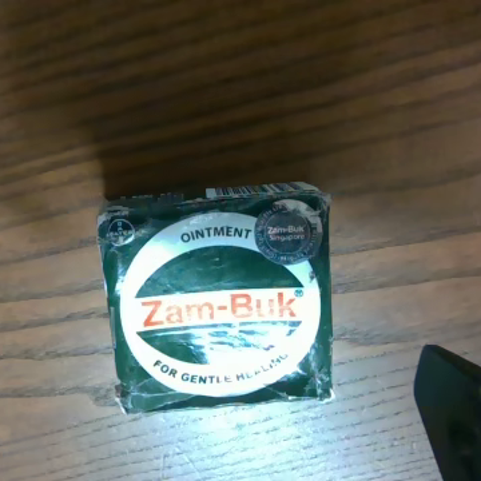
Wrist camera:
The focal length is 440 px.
The packet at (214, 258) — how far ahead of the fingertips along the approach axis? Use cm. Reply in plain English.
Approx. 3 centimetres.
Does the direction the gripper faces take it within 3.6 centimetres of the packet? Return a boolean.
true
